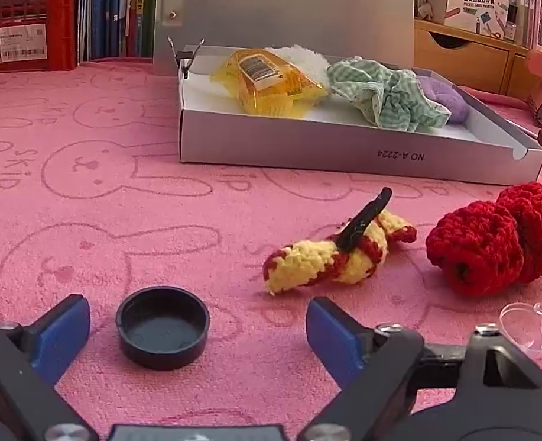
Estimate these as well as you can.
How far from the camera would you say the point at 277,316 is, in inches? Roughly is fine. Return JSON.

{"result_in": 7}

Is the point at 337,103 farther from the camera than the point at 105,373, or is it the other way around? Return JSON.

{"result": "point at 337,103"}

How much greater is the camera distance to the point at 104,32 than to the point at 454,263, in inches? Roughly is fine. Return JSON.

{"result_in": 11}

